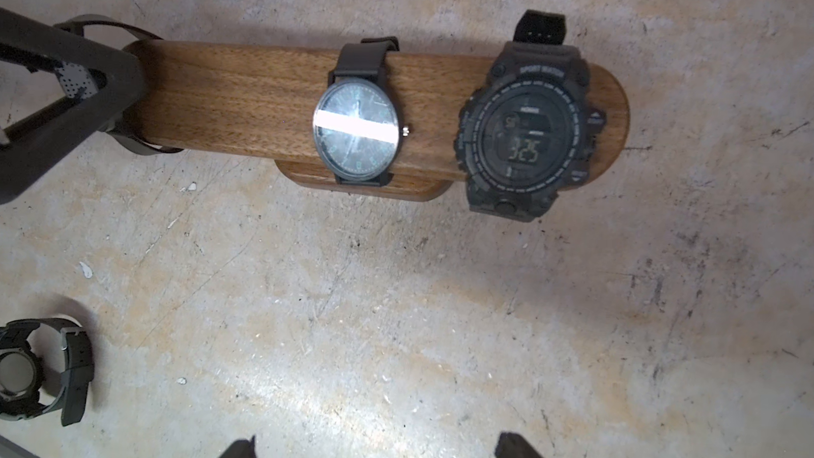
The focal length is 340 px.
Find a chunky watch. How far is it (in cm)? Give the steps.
Position in the image: (530, 124)
Opposite edges: (469, 98), (594, 137)
Apparent span = √((594 - 469)² + (137 - 98)²) = 131 px
Physical span ≈ 4.9 cm
Depth = focal length × physical span / apparent span = 340 × 4.9 / 131 = 12.7 cm
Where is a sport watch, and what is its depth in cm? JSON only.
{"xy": [1, 379], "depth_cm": 25.7}
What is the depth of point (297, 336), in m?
0.25
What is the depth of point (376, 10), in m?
0.25
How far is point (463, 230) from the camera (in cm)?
23.0
